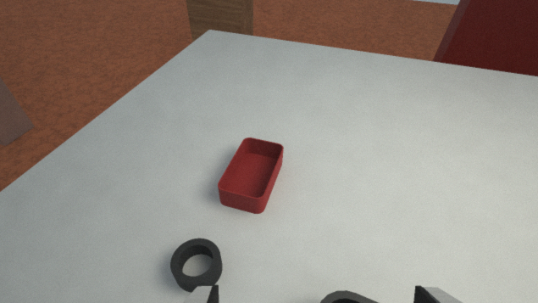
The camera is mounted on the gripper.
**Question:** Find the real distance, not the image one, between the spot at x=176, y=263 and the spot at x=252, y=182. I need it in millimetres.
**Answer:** 138

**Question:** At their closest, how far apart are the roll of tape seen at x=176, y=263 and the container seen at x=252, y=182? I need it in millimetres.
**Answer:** 58

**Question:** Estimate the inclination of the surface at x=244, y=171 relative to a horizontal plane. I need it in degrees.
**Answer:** 0

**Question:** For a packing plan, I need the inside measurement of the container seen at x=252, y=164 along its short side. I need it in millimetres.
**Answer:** 53

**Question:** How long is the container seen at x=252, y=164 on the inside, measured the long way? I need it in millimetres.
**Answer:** 96

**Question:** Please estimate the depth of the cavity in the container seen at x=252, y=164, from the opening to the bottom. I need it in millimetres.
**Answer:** 27

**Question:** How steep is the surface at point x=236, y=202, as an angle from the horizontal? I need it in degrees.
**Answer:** 90

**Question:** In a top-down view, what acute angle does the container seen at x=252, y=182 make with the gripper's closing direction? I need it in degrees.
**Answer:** 73

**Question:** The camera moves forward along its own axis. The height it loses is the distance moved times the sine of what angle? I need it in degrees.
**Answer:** 41

